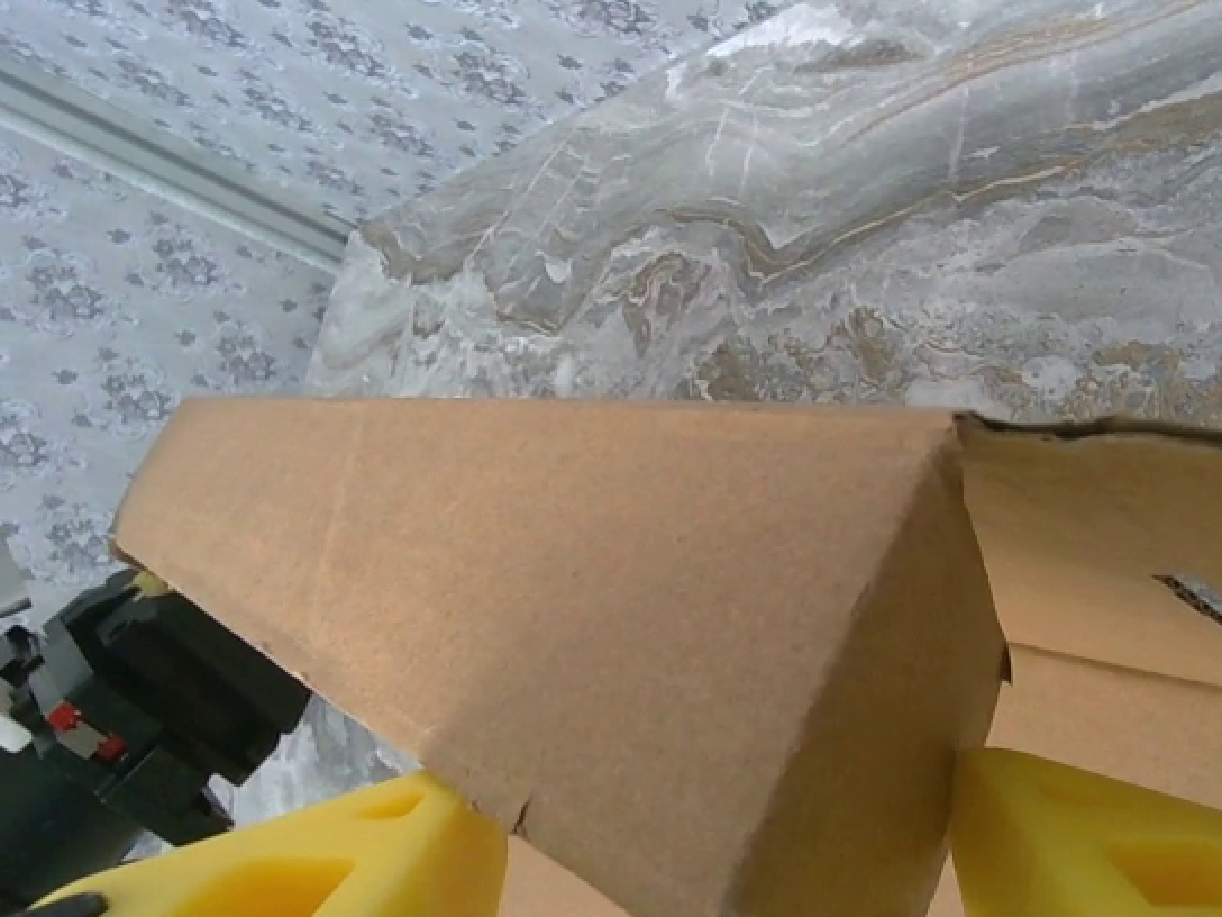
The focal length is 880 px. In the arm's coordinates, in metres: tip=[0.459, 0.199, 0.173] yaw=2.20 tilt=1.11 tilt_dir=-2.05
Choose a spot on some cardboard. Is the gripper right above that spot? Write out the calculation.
Cardboard: at (692, 641)
Where the gripper would land: (727, 796)
Error right in the picture: about 0.017 m (measured parallel to the ground, though from here the point appears left of the landing spot)
Error up in the picture: about 0.008 m
Picture right, in the arm's axes = (cos(yaw), sin(yaw)) = (cos(2.20), sin(2.20)) = (-0.589, 0.808)
Picture up, in the arm's axes = (-sin(yaw), cos(yaw)) = (-0.808, -0.589)
Move = error right * picture right + error up * picture up = 0.017 * (-0.589, 0.808) + 0.008 * (-0.808, -0.589) = (-0.016, 0.009) m
Target = tip + move = (0.459, 0.199) + (-0.016, 0.009) = (0.443, 0.208) m
Length of the move = sqrt((-0.016)^2 + 0.009^2) = 0.018 m
Lined up (within 0.02 m)? 0.018 < 0.02, so yes
